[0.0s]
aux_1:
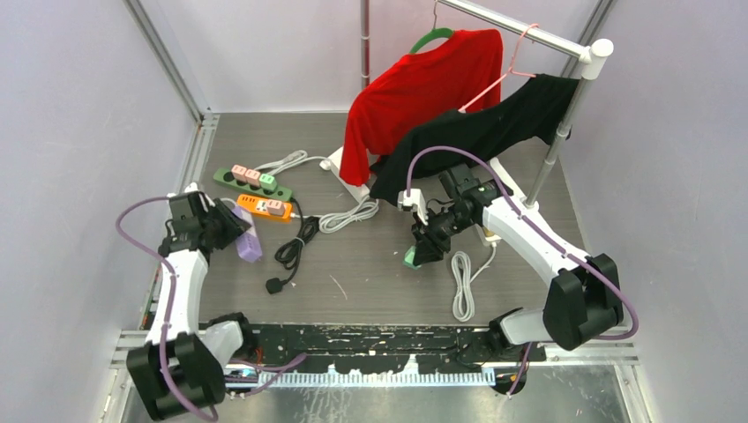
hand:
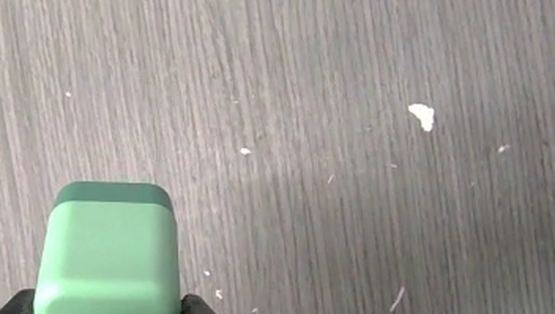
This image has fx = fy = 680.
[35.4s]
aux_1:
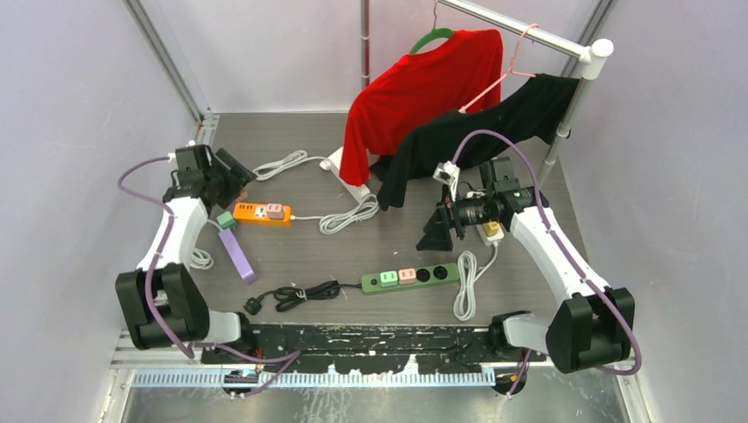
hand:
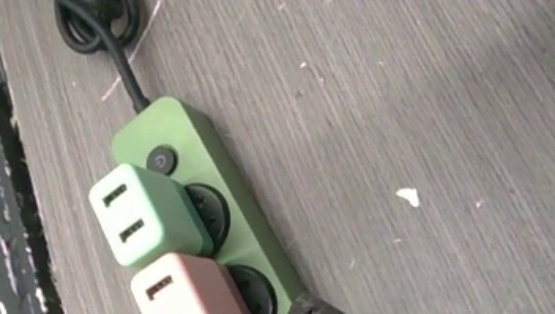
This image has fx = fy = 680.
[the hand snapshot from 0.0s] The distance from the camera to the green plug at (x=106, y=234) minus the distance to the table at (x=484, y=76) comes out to -5.0 inches.
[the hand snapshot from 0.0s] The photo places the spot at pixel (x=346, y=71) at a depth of 10.2 inches.
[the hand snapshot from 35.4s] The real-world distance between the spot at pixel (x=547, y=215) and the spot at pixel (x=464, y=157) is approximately 1.5 inches.
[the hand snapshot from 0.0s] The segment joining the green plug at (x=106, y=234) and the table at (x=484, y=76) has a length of 6.5 inches.
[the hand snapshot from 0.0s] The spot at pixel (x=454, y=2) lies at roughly 10.0 inches from the camera.
